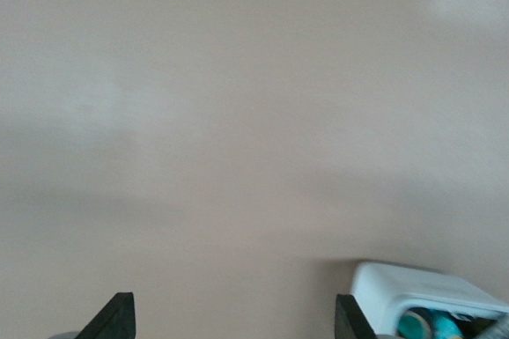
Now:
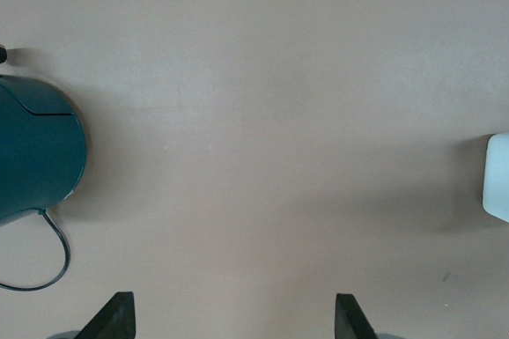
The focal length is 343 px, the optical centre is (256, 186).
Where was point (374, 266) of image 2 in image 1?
out of view
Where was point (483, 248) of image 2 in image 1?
out of view
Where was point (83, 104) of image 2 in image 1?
out of view
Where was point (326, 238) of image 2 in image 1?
out of view
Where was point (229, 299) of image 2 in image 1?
out of view
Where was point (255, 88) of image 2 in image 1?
[72, 136]
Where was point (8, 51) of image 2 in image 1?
out of view
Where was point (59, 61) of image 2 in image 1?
out of view
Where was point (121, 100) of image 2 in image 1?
out of view
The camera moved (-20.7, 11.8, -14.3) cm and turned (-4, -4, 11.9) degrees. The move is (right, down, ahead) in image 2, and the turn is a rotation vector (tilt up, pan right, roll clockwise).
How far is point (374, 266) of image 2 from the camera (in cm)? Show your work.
Match in image 1: out of view, so can't triangulate
Estimated depth ≈ 63.3 cm
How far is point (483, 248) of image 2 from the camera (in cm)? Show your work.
Match in image 1: out of view, so can't triangulate
Estimated depth ≈ 62.2 cm
